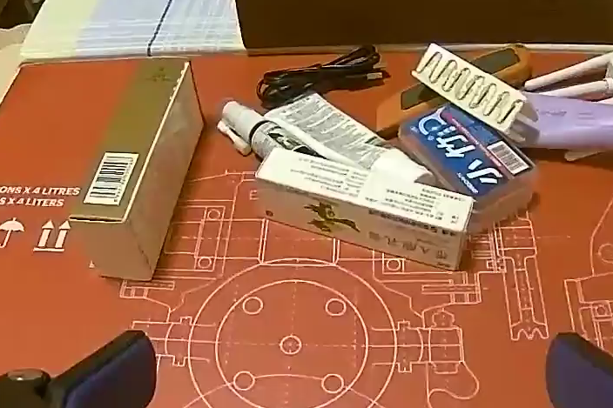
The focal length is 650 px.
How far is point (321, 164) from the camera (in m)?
0.384
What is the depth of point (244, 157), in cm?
44.3
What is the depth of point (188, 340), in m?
0.351
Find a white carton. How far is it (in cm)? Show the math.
Location: (336, 200)
Opposite edges: (257, 180), (466, 235)
Size in the image = sqrt((466 - 257)**2 + (235 - 180)**2) = 216 px
Actual size ~ 12.6 cm
Depth = focal length * actual size / size in the image = 650 * 12.6 / 216 = 37.9 cm
